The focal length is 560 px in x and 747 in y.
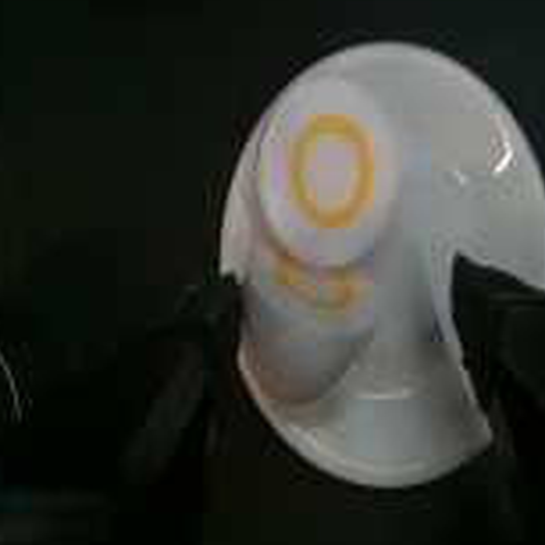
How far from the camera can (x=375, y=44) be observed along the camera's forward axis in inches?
7.13

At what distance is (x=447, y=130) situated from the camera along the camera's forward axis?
17.5 cm

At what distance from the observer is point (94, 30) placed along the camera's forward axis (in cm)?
20.2

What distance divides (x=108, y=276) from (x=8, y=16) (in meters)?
0.08

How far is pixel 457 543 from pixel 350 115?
0.337 feet

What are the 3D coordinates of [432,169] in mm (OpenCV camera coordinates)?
(52, -25, 175)

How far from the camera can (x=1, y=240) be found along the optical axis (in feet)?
0.67

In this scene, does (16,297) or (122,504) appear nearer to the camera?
(122,504)

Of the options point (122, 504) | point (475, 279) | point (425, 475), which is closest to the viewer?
point (122, 504)

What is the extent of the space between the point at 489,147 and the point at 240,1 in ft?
0.30

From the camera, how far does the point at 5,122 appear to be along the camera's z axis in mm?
208

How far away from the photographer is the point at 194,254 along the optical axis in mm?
191

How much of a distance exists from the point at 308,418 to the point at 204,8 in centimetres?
11.0

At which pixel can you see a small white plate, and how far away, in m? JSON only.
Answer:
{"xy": [486, 219], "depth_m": 0.172}

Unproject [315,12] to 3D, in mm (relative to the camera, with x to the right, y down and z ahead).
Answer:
(15, -66, 186)

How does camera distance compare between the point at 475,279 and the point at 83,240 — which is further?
the point at 83,240

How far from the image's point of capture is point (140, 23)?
0.653 feet

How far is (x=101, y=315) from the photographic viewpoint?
197 millimetres
